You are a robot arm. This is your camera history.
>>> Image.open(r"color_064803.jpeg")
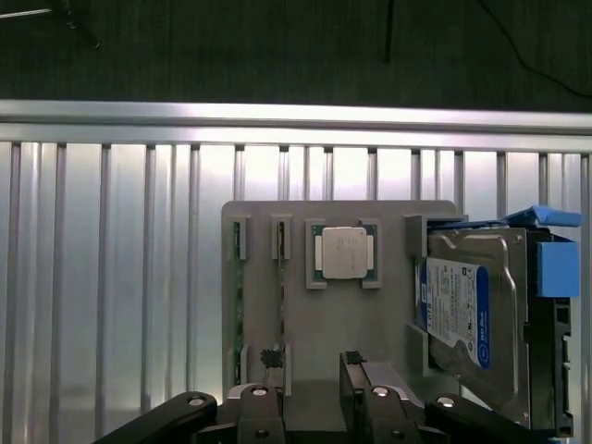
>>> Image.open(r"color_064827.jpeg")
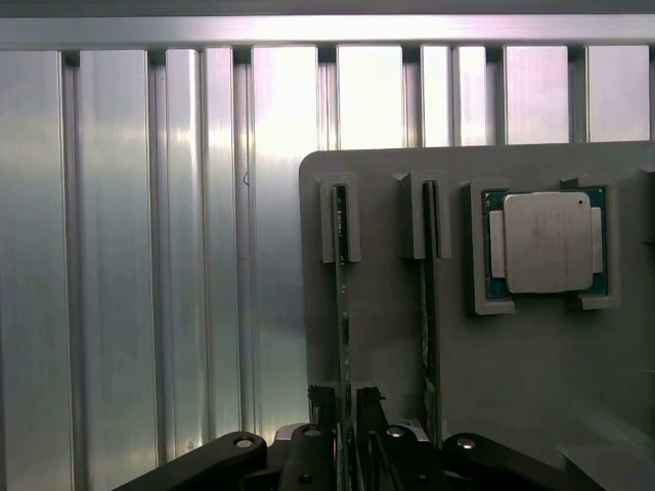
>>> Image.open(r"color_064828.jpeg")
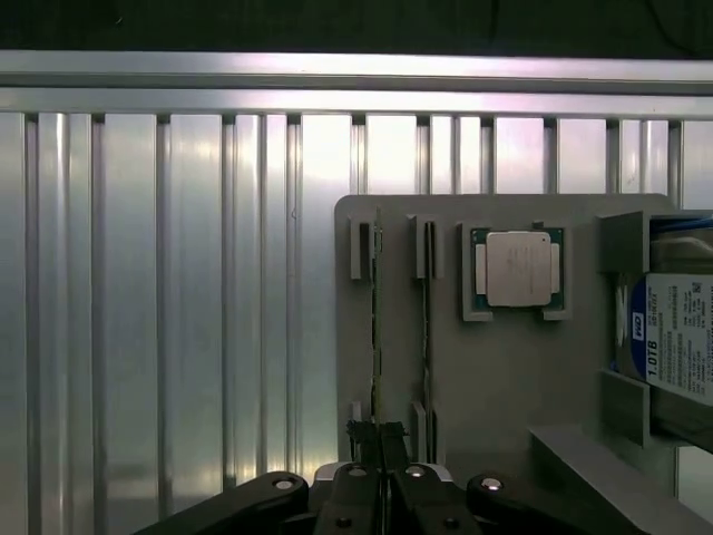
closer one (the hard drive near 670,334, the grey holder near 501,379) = the hard drive
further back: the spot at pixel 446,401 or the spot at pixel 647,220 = the spot at pixel 446,401
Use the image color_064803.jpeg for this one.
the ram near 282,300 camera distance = 12 in
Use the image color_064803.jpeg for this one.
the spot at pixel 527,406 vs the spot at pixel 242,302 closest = the spot at pixel 527,406
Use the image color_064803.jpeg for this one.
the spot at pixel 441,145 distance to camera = 13 in
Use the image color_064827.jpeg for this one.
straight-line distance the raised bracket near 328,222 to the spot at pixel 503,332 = 4 in
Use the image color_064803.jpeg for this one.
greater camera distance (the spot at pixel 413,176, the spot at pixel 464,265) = the spot at pixel 413,176
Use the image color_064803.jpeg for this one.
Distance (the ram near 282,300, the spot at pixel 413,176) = 6 in
